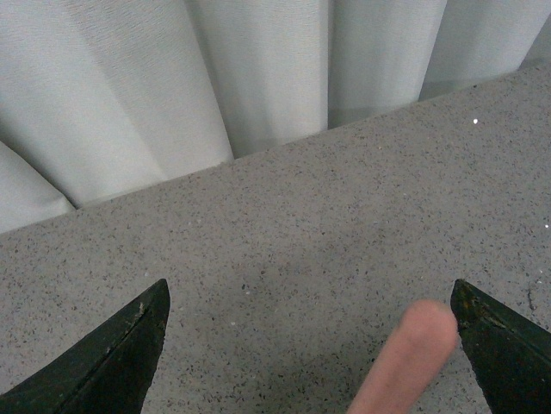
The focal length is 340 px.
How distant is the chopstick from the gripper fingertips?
5.1 cm
